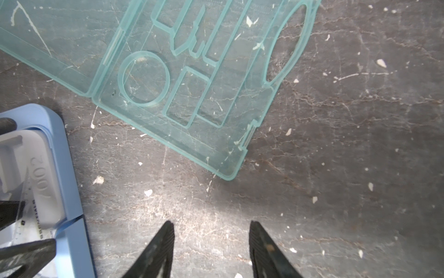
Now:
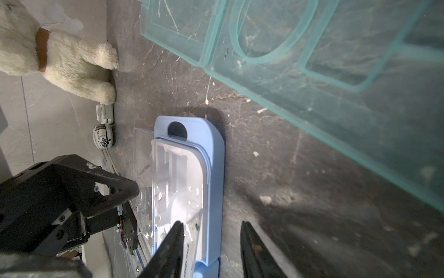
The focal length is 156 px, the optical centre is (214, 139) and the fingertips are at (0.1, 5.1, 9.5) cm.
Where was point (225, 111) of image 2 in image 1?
[113, 135]
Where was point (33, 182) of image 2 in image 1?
out of view
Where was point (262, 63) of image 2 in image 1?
[142, 106]
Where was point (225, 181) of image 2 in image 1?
[115, 189]
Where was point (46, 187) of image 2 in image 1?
out of view
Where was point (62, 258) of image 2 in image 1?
out of view
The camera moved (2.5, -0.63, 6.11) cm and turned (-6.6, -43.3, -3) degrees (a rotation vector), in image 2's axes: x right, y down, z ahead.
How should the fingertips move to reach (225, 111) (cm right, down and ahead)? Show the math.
In image 1: (113, 135)
Lens distortion: small
Without the rotation = (113, 135) rotated by (6.6, 43.3, 3) degrees = (243, 116)
Shift in x = 243 - 225 = 18 px
Pixels from centre = 243 - 214 = 29 px
Depth = (focal length * move right - pixels from centre * move ahead) / shift = (156 * 2.5 - 29 * 6.11) / 18 = (390 - 177.19) / 18 = 212.81 / 18 = 11.8 cm
Right of the camera ~ 0.8 cm
Down from the camera ~ -1.9 cm
Offset = (right, down, depth) - fingertips = (0.8, -1.9, 11.8) - (0.1, 5.1, 9.5) = (0.7, -7.0, 2.3) cm
If I closed now, would that point be between the fingertips? no
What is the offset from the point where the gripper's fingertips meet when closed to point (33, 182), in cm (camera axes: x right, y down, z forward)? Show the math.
In image 1: out of view, so can't triangulate
Estimated depth ~ 13.0 cm
Right of the camera ~ -15.2 cm
Down from the camera ~ 3.4 cm
Offset = (right, down, depth) - fingertips = (-15.2, 3.4, 13.0) - (0.1, 5.1, 9.5) = (-15.3, -1.7, 3.5) cm
If I closed now, would that point be between the fingertips? no
